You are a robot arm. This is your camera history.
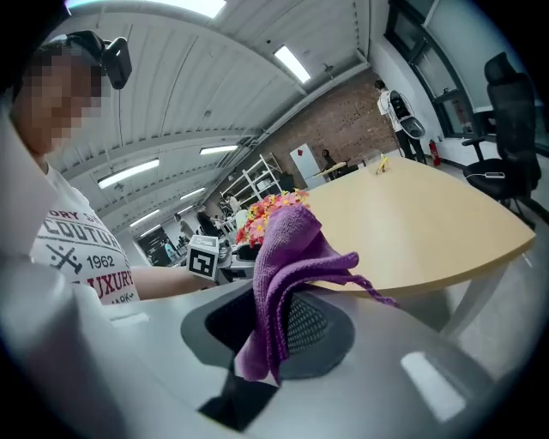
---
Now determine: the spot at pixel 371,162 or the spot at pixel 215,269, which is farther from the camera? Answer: The spot at pixel 371,162
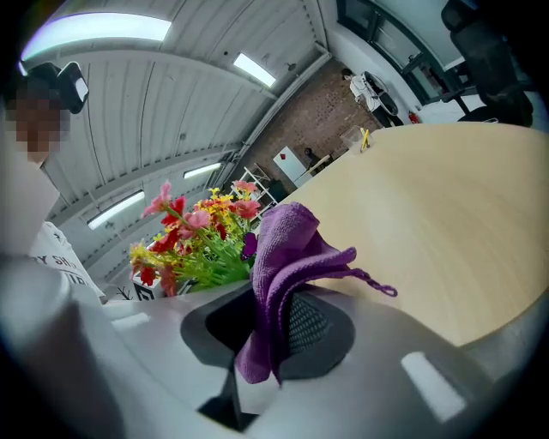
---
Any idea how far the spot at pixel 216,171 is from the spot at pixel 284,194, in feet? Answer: About 8.6 feet
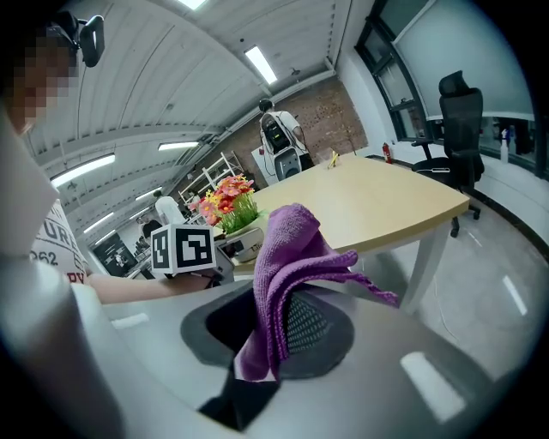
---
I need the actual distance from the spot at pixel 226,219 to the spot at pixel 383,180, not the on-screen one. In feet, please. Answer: About 1.6 feet
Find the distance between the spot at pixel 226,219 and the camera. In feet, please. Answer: About 1.0 feet
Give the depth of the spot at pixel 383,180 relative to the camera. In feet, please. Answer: About 1.1 feet
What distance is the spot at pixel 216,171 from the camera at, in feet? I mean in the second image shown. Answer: About 14.4 feet
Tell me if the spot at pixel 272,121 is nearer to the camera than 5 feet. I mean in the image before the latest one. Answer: No
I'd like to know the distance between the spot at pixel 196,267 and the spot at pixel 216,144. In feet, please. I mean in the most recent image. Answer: About 17.4 feet
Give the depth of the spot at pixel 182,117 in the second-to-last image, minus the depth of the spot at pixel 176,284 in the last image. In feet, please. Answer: 5.2 feet
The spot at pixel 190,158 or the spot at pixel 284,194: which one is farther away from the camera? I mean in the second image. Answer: The spot at pixel 284,194
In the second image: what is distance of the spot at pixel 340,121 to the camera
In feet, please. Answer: About 9.0 feet
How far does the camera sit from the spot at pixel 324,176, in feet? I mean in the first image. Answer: About 10.9 feet
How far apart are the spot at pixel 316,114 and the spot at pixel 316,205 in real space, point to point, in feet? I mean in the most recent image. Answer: About 13.6 feet
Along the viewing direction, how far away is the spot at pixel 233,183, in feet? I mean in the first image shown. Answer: About 18.1 feet
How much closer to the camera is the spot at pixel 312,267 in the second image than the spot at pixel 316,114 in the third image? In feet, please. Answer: 9.8 feet
